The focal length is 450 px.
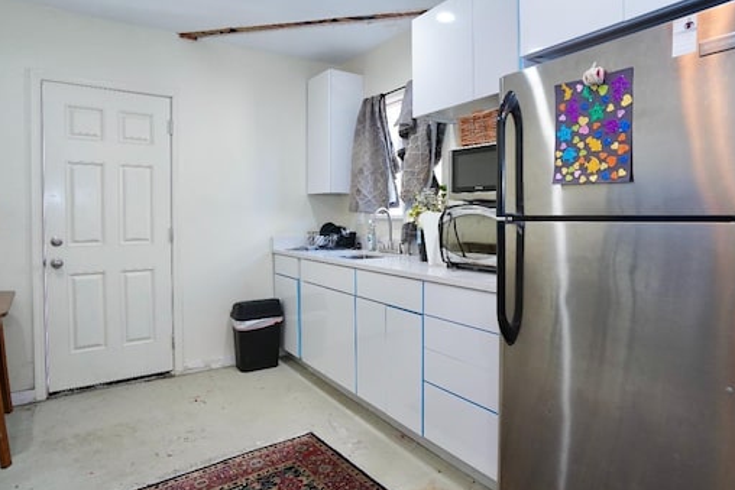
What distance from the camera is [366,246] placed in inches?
147

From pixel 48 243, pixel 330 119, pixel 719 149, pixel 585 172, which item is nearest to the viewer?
pixel 719 149

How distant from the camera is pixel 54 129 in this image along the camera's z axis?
3.03 meters

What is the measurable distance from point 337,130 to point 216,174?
3.43 feet

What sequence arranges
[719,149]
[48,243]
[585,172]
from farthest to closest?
[48,243], [585,172], [719,149]

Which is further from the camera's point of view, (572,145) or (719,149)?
(572,145)

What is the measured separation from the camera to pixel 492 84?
7.01ft

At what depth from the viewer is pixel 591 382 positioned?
1.36m

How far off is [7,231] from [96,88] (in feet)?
3.62

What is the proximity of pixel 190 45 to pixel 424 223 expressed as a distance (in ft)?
7.79

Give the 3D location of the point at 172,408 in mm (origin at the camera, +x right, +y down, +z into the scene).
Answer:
(-1241, 1040, 2963)

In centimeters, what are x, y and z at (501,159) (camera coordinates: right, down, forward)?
(48, -31, 158)

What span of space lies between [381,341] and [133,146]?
2309mm

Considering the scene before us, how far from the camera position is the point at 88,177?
317 centimetres

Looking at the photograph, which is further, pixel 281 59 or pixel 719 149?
pixel 281 59

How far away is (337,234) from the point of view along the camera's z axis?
3.90 metres

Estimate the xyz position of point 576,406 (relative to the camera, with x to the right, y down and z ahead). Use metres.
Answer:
(0.65, 0.50, 1.41)

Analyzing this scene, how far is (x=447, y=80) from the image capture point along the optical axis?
239 centimetres

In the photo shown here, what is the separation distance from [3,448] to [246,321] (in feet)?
5.10

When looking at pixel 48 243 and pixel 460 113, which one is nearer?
pixel 460 113

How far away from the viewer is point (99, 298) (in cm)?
325

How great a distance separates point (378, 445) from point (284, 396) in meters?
0.92

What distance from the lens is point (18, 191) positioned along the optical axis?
2964 mm
